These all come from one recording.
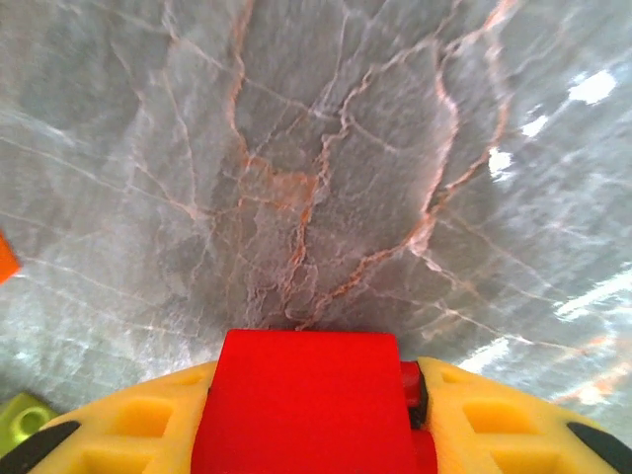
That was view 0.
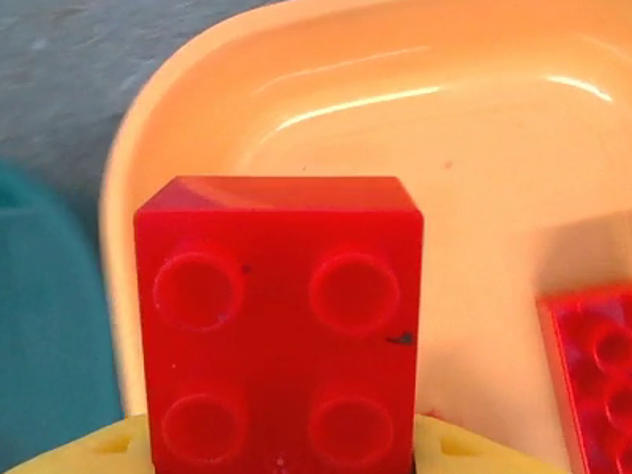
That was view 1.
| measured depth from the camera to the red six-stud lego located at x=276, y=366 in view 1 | 6.8 centimetres |
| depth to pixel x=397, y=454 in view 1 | 7.1 centimetres |
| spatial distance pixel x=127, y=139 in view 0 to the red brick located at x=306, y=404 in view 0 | 6.3 centimetres |
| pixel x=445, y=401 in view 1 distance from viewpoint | 20.4 centimetres |
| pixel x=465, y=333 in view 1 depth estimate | 20.1 centimetres |
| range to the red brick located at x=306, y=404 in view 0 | 7.5 centimetres |
